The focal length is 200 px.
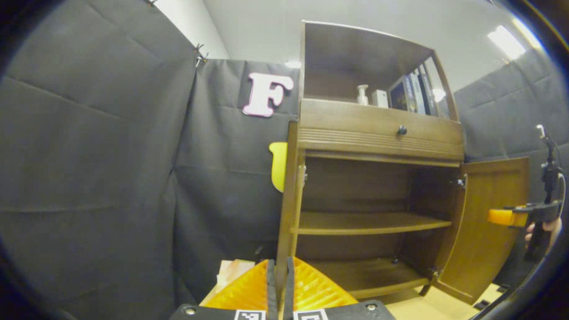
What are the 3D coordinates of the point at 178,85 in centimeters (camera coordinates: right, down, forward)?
(-60.9, -49.3, 95.6)

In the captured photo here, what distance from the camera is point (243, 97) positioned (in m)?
1.13

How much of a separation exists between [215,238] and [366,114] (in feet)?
3.23

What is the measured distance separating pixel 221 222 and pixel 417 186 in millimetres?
1022

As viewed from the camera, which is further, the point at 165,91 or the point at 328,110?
the point at 165,91

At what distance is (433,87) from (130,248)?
1537 mm

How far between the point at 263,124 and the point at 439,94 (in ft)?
3.08

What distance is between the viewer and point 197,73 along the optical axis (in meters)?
1.10

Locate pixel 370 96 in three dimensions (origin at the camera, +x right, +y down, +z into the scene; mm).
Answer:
(440, -371, 899)

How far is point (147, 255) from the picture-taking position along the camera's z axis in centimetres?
64.7

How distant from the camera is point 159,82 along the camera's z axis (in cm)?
80.4

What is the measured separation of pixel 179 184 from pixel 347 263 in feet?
3.24

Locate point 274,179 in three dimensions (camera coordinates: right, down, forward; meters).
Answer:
(-0.053, 0.120, 1.047)

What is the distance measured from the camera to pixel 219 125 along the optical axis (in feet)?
3.51

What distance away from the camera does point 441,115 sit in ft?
2.00

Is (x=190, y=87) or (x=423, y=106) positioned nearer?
(x=423, y=106)

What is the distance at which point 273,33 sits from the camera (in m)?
1.95

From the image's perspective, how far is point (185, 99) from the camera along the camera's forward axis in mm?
1026

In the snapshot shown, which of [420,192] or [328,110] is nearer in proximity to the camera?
[328,110]

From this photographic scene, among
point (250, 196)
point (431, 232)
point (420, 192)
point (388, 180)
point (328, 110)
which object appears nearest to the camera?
point (328, 110)

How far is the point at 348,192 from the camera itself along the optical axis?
33.35 inches

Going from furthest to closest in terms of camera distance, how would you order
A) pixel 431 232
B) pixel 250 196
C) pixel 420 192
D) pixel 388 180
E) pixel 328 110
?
pixel 250 196
pixel 388 180
pixel 420 192
pixel 431 232
pixel 328 110

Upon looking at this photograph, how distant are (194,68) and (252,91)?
17.66 inches
